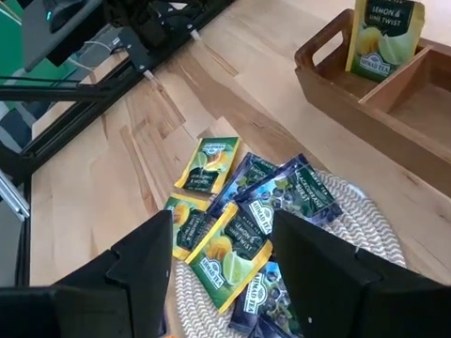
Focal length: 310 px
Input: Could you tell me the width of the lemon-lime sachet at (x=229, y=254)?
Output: 7.4 cm
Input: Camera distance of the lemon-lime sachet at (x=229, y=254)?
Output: 27.6 cm
